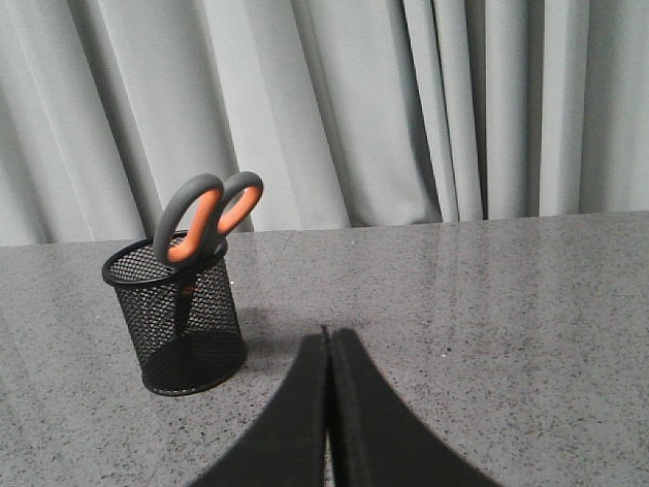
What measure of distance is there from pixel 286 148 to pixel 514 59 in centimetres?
27.0

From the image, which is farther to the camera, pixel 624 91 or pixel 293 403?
pixel 624 91

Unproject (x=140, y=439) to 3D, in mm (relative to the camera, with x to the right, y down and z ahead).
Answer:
(-120, 128, 338)

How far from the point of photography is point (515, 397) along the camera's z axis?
0.324 meters

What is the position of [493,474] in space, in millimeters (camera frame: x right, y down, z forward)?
(91, 123, 275)

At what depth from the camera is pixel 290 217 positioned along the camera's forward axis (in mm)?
649

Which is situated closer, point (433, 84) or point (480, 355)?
point (480, 355)

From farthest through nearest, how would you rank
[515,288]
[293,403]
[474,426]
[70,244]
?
[70,244], [515,288], [474,426], [293,403]

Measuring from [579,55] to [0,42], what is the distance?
0.696 m

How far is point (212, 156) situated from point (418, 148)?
0.858ft

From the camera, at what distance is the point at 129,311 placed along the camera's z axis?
1.154 ft

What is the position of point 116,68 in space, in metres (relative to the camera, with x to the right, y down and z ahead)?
(-0.258, -0.216, 0.629)

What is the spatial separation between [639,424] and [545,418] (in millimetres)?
50

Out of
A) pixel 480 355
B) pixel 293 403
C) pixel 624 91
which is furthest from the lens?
pixel 624 91

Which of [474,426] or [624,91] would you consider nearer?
[474,426]

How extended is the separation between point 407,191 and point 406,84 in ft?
0.437

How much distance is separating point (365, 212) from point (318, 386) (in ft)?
1.923

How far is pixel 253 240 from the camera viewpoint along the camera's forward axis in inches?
24.79

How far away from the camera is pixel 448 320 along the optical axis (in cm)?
41.4

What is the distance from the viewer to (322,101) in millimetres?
608

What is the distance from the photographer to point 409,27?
1.772 ft

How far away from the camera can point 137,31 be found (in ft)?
1.915

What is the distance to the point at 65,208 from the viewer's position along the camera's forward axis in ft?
2.417
